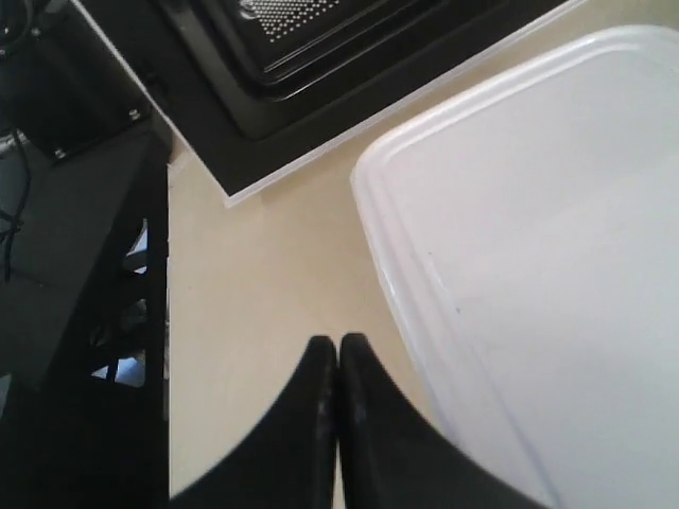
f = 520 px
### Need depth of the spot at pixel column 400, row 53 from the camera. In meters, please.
0.316

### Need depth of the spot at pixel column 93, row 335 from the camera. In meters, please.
0.427

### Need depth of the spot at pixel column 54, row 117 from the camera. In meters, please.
0.429

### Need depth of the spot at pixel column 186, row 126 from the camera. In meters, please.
0.291

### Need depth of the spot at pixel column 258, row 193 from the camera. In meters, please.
0.348

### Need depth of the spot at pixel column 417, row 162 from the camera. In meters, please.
0.294

